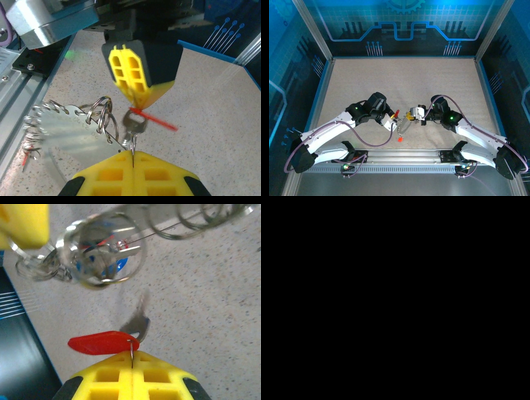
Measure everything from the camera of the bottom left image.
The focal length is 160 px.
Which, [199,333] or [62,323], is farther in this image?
[62,323]

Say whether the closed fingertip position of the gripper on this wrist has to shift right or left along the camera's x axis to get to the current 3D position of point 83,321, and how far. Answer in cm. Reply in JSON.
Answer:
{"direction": "left", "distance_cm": 11.5}

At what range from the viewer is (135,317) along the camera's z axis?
0.922 ft

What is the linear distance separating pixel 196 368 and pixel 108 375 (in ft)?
0.66

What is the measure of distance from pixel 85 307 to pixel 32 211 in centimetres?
31.5

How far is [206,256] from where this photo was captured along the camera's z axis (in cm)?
19.1

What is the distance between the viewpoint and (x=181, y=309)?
0.23 meters

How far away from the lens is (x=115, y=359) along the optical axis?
0.263 ft

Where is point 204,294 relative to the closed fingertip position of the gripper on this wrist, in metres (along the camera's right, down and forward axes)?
(0.093, -0.044, 0.108)

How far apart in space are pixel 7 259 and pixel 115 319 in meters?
0.60

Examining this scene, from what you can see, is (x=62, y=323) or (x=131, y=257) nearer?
(x=131, y=257)

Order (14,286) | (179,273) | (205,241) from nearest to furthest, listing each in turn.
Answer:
(205,241), (179,273), (14,286)

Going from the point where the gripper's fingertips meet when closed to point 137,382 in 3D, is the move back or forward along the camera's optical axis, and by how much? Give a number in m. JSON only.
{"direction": "back", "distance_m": 0.032}

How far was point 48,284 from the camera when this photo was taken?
459 millimetres

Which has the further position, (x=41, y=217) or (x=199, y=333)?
(x=199, y=333)

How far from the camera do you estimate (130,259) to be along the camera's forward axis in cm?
26.2

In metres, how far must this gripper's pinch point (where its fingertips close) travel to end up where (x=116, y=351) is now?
0.01

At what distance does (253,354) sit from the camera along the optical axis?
0.18 metres

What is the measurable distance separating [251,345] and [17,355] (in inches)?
27.01

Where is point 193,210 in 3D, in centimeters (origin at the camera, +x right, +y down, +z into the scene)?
(7.6, -11.0, 18.9)

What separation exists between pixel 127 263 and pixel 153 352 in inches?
6.20

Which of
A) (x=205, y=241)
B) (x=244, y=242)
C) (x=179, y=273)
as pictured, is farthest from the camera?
(x=179, y=273)

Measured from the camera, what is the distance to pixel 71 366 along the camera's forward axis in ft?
1.57

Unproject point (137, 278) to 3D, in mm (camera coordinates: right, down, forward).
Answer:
(11, -39, 261)

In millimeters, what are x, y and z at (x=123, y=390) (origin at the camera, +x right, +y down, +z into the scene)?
(-3, 31, 56)

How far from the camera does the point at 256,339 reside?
0.579 ft

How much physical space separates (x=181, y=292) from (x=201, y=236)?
0.244ft
